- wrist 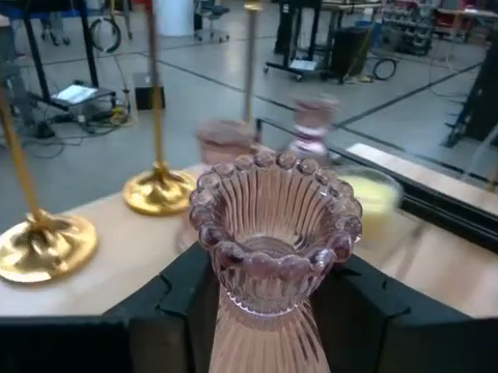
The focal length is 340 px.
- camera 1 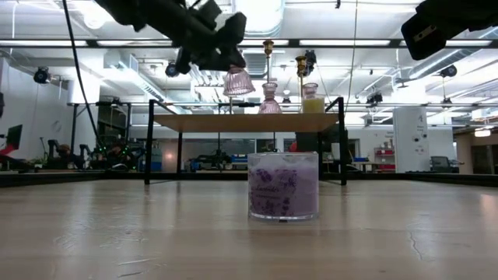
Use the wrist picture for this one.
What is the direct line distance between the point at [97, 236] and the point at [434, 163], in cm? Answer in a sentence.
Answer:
Measured in 3D, the distance from the point at [97, 236] to the point at [434, 163] is 259.0 cm.
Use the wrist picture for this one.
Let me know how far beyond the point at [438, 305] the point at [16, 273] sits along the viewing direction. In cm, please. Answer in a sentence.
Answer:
Depth-wise, the point at [16, 273] exceeds the point at [438, 305] by 13.6 cm.
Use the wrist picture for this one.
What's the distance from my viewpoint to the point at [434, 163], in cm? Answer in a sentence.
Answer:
Relative to the camera, the point at [434, 163] sits at a depth of 240.6 cm.
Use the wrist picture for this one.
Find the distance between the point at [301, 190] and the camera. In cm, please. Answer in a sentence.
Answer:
As far as I can tell, the point at [301, 190] is 9.5 cm from the camera.
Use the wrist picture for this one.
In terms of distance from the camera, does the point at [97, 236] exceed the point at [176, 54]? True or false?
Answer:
False.
